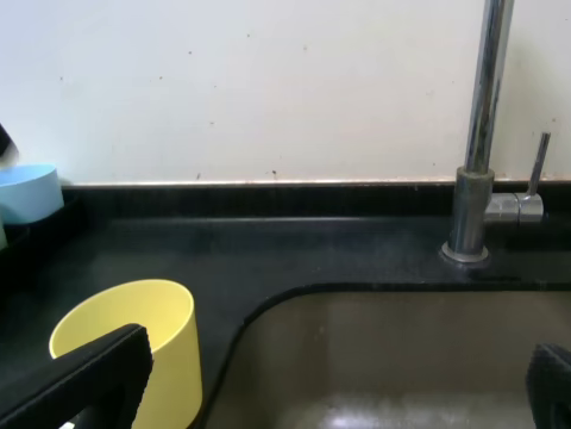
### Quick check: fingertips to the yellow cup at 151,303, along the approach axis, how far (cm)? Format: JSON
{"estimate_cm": 13}

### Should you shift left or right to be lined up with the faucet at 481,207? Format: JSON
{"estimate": "right"}

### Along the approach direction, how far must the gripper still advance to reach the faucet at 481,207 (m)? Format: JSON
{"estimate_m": 0.30}

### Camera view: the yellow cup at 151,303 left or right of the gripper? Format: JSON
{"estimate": "left"}

